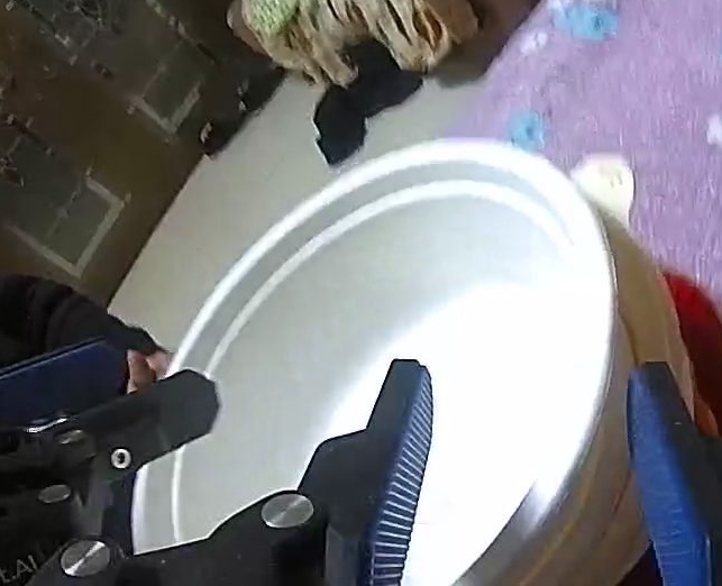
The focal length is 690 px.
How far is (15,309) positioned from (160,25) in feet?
8.19

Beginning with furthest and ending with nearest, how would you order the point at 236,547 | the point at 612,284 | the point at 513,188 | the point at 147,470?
the point at 147,470 > the point at 513,188 > the point at 612,284 > the point at 236,547

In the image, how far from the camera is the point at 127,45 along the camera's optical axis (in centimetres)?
279.7

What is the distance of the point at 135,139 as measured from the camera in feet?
9.67

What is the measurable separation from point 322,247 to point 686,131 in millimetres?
163

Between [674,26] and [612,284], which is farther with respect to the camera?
[674,26]

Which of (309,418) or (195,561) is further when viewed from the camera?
(309,418)

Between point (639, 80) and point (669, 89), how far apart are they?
0.80 inches

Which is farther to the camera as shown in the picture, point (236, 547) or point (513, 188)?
point (513, 188)

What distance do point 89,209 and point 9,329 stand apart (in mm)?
2420

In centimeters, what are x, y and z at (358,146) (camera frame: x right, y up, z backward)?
(-1.2, 43.3, -203.4)

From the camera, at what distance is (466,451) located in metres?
0.19

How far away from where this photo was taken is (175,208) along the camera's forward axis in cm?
294.1

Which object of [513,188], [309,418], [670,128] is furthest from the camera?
[670,128]

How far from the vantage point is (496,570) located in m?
0.12

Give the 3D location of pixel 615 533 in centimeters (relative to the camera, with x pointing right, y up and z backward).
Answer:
(5.2, -5.4, -13.6)

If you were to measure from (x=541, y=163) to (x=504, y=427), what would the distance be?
2.77 inches

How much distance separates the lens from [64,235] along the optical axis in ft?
9.48

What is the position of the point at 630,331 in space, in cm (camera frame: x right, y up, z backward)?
(5.4, -0.9, -13.2)

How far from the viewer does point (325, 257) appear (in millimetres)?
219

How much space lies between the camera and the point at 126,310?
109.79 inches

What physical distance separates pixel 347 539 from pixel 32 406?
0.16 m

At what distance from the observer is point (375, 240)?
0.21 metres
